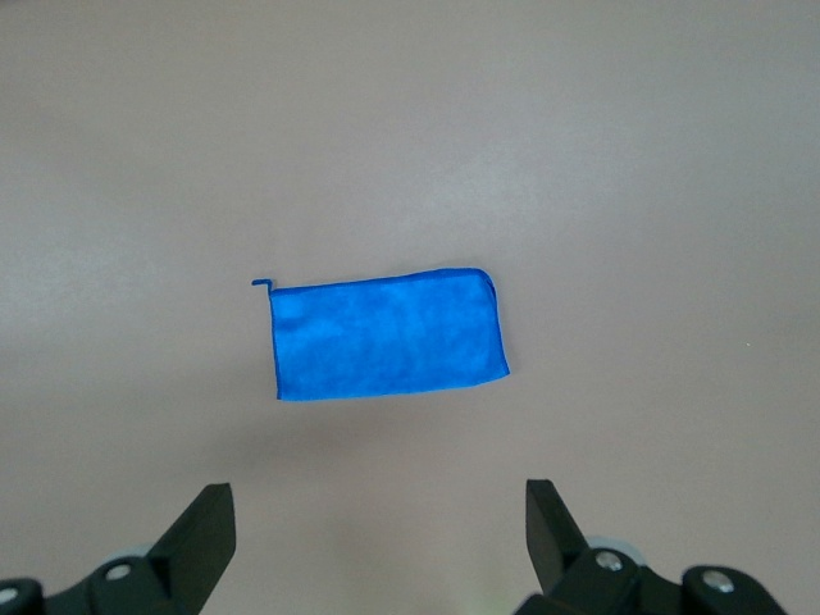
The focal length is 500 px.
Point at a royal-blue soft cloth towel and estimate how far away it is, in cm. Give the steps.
Pixel: (417, 332)
Edge pixels: (273, 340), (499, 326)
Span in the image = sqrt((499 - 273)**2 + (340 - 326)**2) = 226 px
Actual span ~ 29.1 cm
Depth = focal length * actual span / span in the image = 500 * 29.1 / 226 = 64.4 cm
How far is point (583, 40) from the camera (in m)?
0.596
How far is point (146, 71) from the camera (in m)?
0.613
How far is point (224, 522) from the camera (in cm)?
14.4
